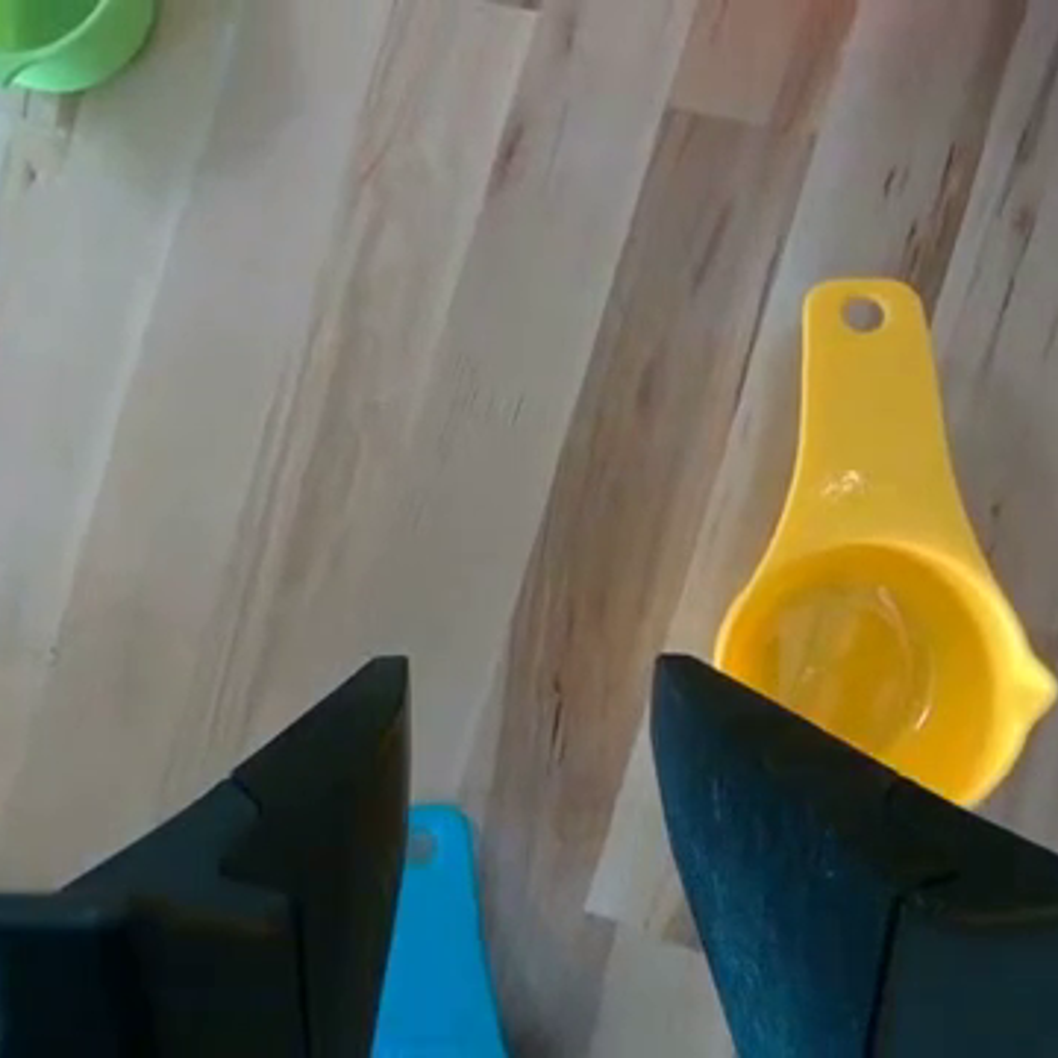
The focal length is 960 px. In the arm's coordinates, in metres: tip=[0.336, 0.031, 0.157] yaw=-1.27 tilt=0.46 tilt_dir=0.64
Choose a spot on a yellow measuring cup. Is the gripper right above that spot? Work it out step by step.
Yellow measuring cup: at (871, 633)
Going straight down, the gripper lands at: (588, 652)
Error right in the image ~ 0.077 m
Error up in the image ~ 0.005 m
Image right, in the arm's axes = (cos(yaw), sin(yaw)) = (cos(-1.27), sin(-1.27)) = (0.296, -0.955)
Image up, in the arm's axes = (-sin(yaw), cos(yaw)) = (0.955, 0.296)
Move = error right * image right + error up * image up = 0.077 * (0.296, -0.955) + 0.005 * (0.955, 0.296) = (0.028, -0.072) m
Target = tip + move = (0.336, 0.031) + (0.028, -0.072) = (0.364, -0.041) m
Length of the move = sqrt(0.028**2 + (-0.072)**2) = 0.077 m
Lined up (within 0.02 m)? 0.077 >= 0.02, so no
